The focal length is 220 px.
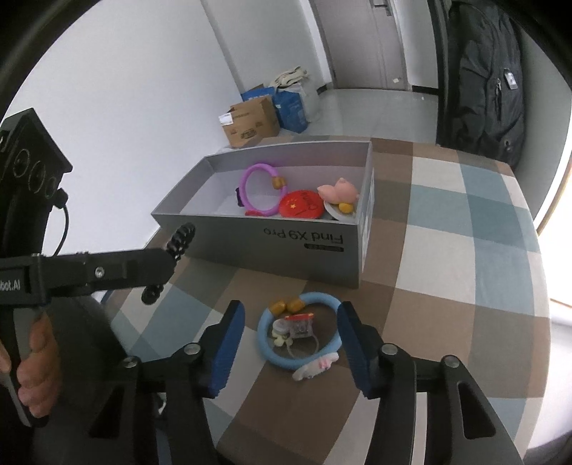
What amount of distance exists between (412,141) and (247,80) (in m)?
1.086

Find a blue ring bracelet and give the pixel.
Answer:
(264, 338)

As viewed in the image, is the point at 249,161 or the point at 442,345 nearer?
the point at 442,345

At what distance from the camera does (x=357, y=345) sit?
0.077 meters

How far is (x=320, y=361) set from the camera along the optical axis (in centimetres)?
10.8

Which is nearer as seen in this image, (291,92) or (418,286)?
(418,286)

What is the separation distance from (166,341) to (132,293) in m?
0.094

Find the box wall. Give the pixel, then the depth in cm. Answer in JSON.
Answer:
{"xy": [286, 246], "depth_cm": 13.4}

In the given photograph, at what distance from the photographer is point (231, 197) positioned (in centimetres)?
25.6

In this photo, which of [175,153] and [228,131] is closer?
[175,153]

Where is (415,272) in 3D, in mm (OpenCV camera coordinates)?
(88, 17, 140)

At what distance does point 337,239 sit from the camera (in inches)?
4.46

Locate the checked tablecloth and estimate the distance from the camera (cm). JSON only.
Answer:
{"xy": [446, 250], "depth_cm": 14.1}

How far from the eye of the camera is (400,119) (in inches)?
46.35

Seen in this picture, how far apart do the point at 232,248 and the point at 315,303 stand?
0.073 metres

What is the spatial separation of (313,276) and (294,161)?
10.7cm

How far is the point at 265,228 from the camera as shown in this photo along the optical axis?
127 mm

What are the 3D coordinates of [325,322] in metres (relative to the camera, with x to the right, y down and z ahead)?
(0.022, 0.048, 0.138)

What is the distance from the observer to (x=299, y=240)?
12.5 cm

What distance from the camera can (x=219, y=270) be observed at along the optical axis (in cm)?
19.0
